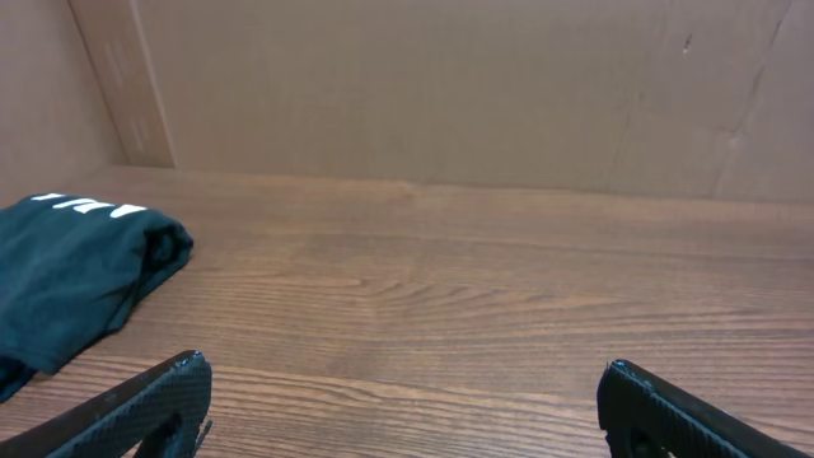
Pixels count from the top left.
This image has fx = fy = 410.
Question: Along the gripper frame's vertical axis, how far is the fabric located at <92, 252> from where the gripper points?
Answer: 9.5 cm down.

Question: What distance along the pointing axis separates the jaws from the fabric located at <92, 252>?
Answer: Approximately 22.8 cm.

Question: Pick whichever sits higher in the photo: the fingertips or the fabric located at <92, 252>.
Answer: The fabric located at <92, 252>.

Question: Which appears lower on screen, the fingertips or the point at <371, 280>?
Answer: The fingertips.

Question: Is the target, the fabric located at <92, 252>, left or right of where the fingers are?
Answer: Left.

